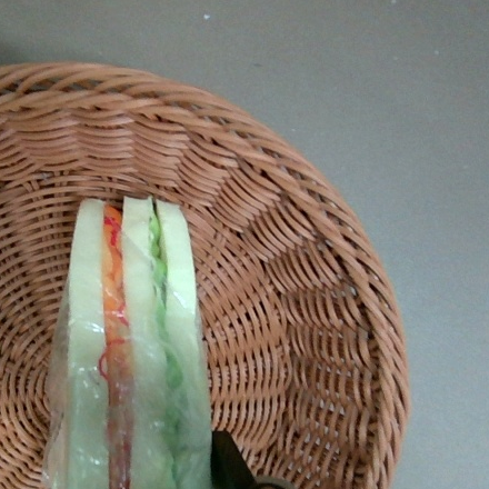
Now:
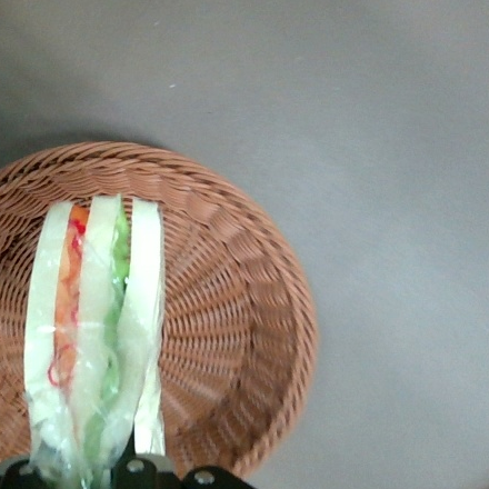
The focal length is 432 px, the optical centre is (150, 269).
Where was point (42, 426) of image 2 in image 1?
moved
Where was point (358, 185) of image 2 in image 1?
[452, 194]
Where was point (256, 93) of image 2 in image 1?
[327, 43]
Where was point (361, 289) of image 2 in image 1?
[439, 343]
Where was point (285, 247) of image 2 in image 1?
[379, 271]
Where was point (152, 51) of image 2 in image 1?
out of view
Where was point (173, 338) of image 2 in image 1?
hidden
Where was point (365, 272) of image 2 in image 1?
[446, 320]
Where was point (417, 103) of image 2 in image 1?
out of view
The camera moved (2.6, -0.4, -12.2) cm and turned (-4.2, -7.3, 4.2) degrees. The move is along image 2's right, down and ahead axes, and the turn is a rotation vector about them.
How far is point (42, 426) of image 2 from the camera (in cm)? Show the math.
Same point in image 1: it moved, so can't triangulate
Estimated depth ≈ 13.3 cm
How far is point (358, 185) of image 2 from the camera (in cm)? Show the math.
Same point in image 1: (452, 194)
Lens distortion: small
Without the rotation = (452, 194) rotated by (4.2, 7.3, -4.2) degrees = (541, 124)
Shift in x = 541 - 358 = 183 px
Pixels from centre = 541 - 150 = 391 px
Depth = (focal length · move right - pixels from centre · move ahead) / shift = (432 · 2.6 - 391 · (-12.2)) / 183 = (1123.2 - (-4770.2)) / 183 = 5893.4 / 183 = 32.2 cm
